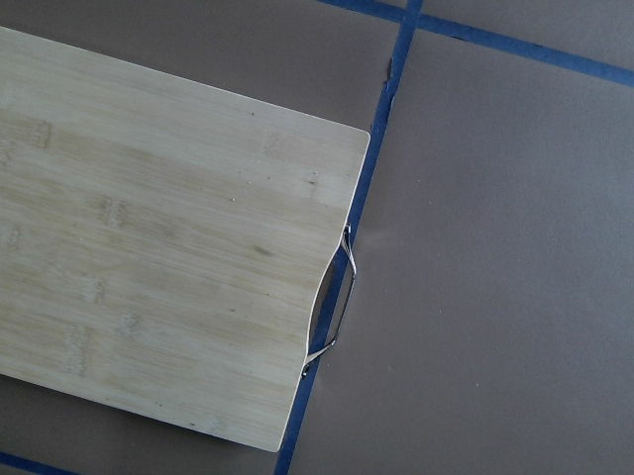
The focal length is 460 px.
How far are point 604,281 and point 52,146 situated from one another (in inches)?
16.13

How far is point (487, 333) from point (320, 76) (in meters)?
0.224

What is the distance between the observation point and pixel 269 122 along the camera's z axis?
12.61 inches

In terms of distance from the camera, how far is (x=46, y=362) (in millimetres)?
337

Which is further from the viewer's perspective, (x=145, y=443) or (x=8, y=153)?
(x=145, y=443)

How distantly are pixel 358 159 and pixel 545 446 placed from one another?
258 millimetres

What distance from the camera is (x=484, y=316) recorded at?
33.8cm

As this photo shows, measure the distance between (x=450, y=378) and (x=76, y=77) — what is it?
0.346m

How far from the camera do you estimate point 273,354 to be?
0.332 metres

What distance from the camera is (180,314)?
331 mm

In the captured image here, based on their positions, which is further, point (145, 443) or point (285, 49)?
point (145, 443)

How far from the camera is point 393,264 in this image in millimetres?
335

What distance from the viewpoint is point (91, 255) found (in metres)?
0.329

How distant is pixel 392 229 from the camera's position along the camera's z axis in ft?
1.093

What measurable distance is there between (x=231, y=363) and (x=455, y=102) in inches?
9.72

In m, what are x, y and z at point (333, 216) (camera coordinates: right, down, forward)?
(0.011, -0.014, 0.324)

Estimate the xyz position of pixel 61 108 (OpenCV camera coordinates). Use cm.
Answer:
(-18.1, -9.0, 32.2)

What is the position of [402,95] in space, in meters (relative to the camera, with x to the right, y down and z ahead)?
(0.060, -0.100, 0.324)

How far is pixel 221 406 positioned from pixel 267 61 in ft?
0.824

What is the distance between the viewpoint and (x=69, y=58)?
32.0 cm

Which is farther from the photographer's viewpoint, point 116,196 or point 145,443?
point 145,443
